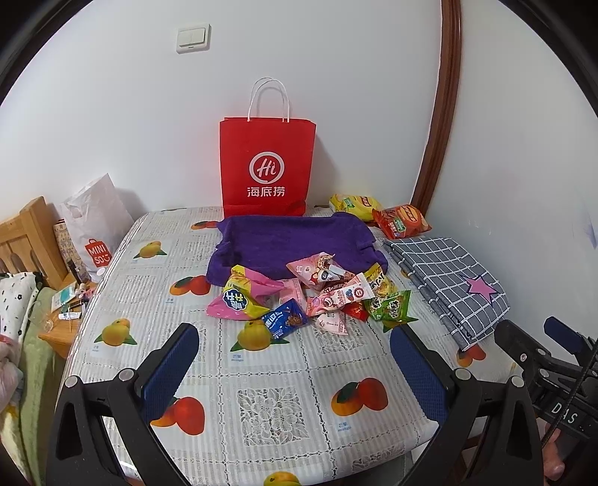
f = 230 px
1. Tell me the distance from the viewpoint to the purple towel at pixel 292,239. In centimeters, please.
approximately 54.8 centimeters
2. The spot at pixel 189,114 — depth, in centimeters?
approximately 48.2 centimeters
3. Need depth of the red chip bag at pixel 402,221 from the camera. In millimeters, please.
approximately 603 millimeters
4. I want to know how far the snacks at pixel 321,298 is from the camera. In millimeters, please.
approximately 339 millimeters
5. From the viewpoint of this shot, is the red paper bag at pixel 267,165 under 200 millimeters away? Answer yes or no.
no
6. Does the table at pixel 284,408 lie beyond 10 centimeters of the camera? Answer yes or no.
yes
